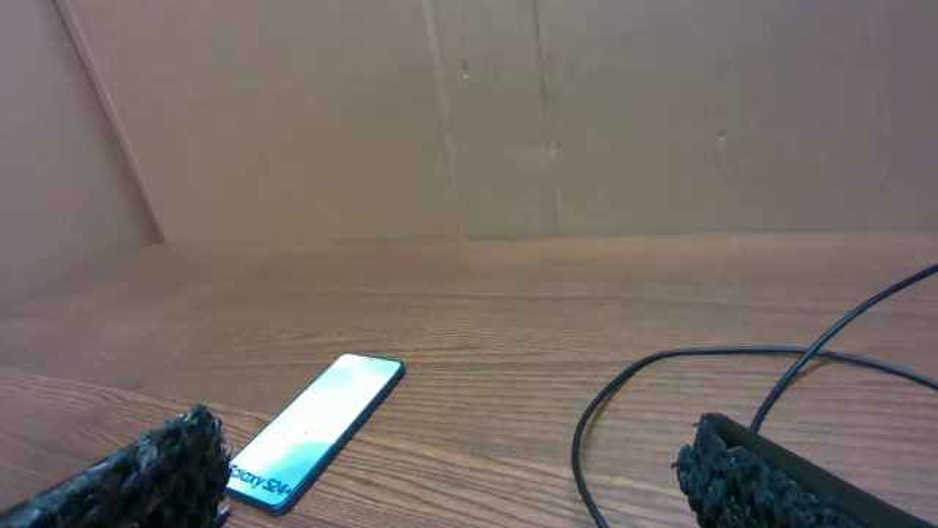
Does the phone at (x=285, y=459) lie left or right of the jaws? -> left
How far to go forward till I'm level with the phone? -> 18.4 centimeters
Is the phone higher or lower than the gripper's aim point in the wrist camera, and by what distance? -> down 20.7 centimeters
